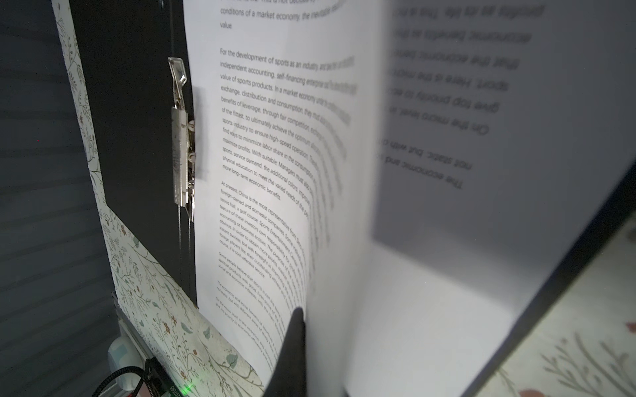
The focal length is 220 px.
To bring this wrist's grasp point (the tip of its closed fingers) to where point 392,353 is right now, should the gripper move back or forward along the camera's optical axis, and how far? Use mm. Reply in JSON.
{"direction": "forward", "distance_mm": 27}

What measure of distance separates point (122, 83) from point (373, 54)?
272 millimetres

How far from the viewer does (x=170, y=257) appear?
26.6cm

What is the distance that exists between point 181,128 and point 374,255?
0.484 feet

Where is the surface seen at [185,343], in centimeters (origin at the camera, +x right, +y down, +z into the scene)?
(-17.1, 20.0, 31.6)

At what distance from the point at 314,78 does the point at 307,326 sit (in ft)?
0.485

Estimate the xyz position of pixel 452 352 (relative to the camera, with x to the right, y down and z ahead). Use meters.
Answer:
(0.068, 0.069, 0.103)

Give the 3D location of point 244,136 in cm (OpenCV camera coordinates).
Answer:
(-4.0, -3.5, 14.6)

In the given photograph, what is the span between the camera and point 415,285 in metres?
0.105

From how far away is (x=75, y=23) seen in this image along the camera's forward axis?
27.4cm

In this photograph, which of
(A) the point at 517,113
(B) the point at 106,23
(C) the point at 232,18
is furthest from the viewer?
(B) the point at 106,23

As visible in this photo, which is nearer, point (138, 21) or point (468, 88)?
point (468, 88)

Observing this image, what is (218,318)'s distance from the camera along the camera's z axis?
230 mm

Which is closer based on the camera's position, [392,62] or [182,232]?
[392,62]

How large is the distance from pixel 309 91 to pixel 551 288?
12.3 centimetres

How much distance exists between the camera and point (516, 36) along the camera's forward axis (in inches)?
2.75

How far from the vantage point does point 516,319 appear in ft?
0.286

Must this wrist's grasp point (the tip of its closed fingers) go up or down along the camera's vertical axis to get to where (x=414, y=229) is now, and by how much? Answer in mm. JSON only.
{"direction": "up", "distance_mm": 35}

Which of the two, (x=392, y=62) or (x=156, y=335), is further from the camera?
(x=156, y=335)

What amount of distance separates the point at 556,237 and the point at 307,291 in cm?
12.1

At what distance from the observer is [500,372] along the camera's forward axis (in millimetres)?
96

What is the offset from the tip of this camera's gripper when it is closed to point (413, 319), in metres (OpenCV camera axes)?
(0.054, 0.008, 0.015)

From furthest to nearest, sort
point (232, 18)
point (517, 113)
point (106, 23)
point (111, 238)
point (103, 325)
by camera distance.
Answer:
point (103, 325) → point (111, 238) → point (106, 23) → point (232, 18) → point (517, 113)

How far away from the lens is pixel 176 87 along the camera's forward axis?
158 millimetres

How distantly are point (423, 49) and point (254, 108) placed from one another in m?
0.092

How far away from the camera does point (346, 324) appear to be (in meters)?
0.135

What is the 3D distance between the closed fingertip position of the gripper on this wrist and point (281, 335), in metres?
0.101
